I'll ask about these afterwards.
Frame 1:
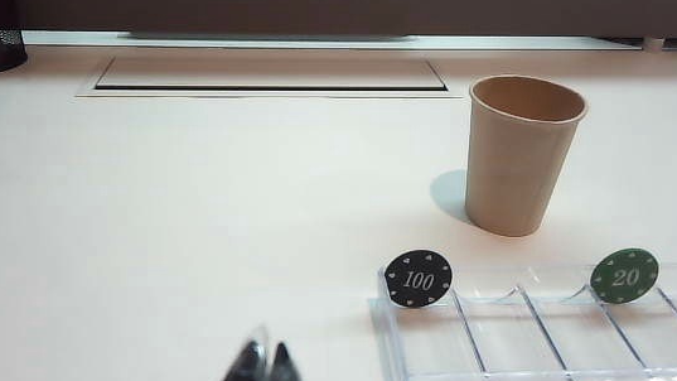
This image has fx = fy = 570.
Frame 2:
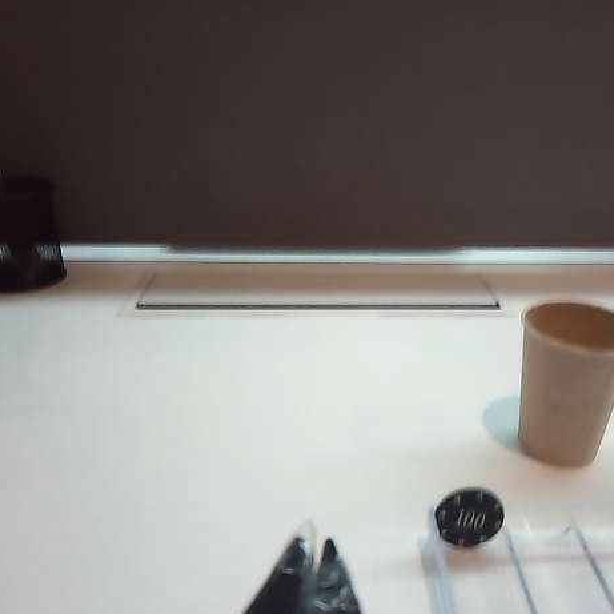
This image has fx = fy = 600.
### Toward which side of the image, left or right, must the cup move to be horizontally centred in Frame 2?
Left

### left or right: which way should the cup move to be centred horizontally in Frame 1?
Left

